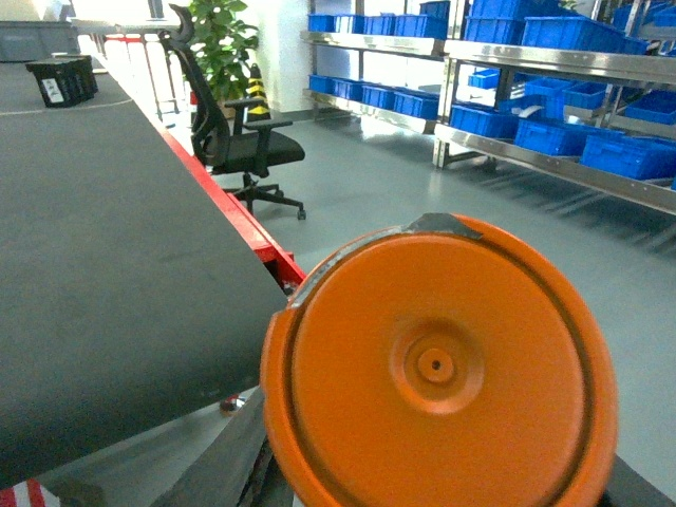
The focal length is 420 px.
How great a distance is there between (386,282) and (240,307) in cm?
43.3

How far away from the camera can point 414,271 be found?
0.067m

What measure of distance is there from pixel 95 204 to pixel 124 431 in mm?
473

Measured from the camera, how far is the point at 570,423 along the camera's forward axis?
0.065 m

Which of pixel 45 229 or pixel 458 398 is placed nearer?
pixel 458 398

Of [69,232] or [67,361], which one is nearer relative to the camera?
[67,361]

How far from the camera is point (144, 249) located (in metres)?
0.587

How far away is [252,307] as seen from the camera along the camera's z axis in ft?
1.581

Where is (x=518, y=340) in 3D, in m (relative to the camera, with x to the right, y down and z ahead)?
(0.027, 0.012, 0.066)

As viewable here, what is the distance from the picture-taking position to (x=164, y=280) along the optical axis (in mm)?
521

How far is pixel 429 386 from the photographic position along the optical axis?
67mm

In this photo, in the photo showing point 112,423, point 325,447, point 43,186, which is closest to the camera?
point 325,447

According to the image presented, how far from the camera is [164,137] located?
1086 mm

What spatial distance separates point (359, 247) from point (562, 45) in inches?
107.26

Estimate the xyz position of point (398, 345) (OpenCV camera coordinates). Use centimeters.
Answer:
(0.8, 1.3, 6.8)

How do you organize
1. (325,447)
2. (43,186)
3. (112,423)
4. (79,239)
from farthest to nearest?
1. (43,186)
2. (79,239)
3. (112,423)
4. (325,447)

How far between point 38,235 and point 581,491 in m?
0.745

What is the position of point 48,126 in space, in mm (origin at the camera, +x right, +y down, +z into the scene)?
(-823, -382, 1167)

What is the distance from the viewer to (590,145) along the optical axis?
2.324 m

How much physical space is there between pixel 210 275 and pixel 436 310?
0.500 metres

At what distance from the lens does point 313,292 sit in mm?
69

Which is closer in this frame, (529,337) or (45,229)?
(529,337)

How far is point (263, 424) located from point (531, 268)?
50 millimetres
